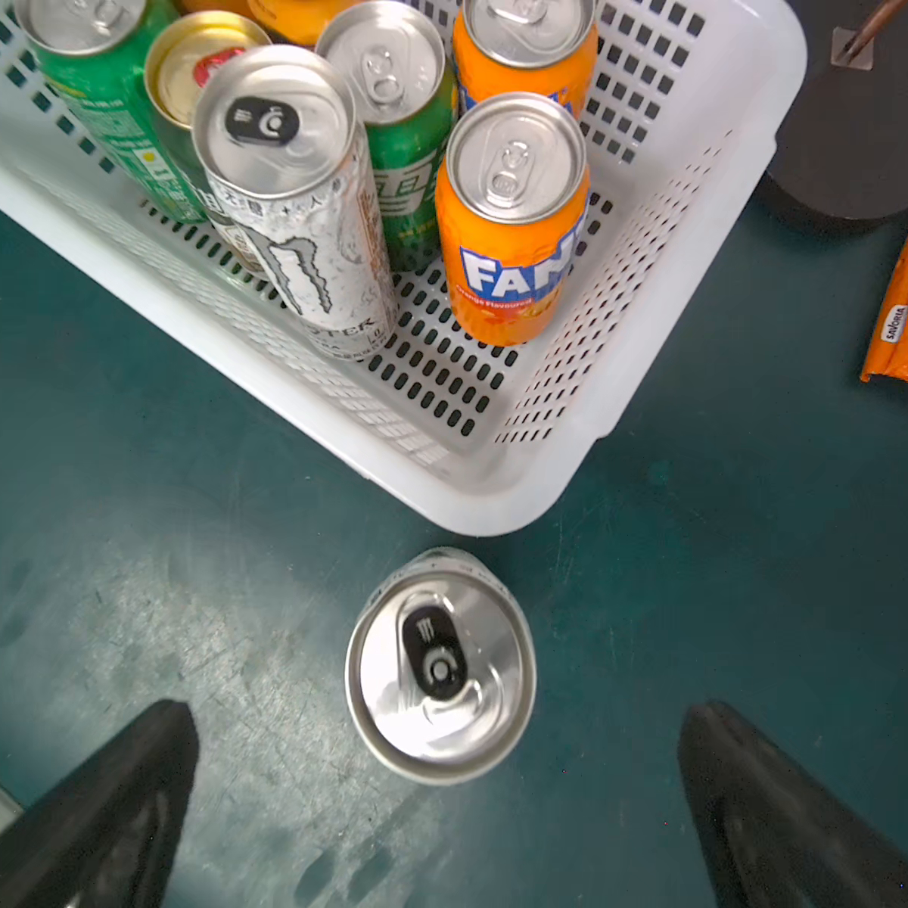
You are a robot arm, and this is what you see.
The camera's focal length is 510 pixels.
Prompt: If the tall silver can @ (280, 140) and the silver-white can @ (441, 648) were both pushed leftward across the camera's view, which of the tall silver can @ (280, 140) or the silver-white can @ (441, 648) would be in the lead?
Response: the tall silver can

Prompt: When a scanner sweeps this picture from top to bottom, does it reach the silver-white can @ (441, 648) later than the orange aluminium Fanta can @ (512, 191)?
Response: yes

